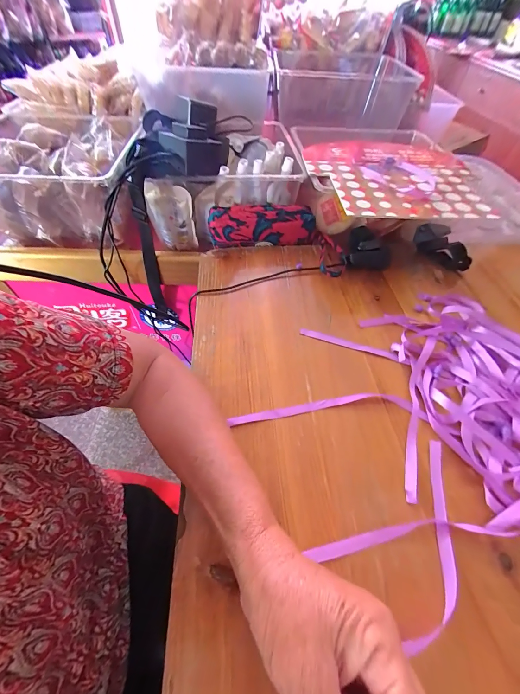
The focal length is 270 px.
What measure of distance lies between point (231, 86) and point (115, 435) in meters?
1.121

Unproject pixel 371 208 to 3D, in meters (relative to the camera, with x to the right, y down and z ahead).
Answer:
(0.160, -0.198, 0.394)

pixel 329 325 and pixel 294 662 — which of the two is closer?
pixel 294 662

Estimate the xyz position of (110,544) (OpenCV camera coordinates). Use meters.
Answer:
(-0.168, 0.222, 0.309)

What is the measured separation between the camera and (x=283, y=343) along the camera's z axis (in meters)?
0.370

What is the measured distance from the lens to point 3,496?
0.636 ft

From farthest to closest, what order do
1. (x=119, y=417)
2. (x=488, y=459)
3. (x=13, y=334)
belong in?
(x=119, y=417) → (x=488, y=459) → (x=13, y=334)

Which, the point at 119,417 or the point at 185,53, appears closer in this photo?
the point at 185,53

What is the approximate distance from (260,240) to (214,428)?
1.145 ft

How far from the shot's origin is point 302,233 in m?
0.483

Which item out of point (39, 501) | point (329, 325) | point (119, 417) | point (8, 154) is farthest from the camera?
point (119, 417)

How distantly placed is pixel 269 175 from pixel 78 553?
0.548 metres

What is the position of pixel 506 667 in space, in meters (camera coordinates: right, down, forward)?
(0.175, 0.227, 0.195)

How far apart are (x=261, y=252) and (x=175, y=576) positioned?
448 mm

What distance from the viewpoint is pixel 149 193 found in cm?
46.7

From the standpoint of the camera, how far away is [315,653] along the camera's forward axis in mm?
129

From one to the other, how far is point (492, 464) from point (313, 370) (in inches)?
7.82

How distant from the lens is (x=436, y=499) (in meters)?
0.249

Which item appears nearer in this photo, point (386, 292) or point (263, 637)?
point (263, 637)

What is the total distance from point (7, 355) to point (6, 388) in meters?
0.024

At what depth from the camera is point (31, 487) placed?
220 millimetres

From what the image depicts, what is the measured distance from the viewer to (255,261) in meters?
0.479

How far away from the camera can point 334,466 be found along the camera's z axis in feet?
0.887
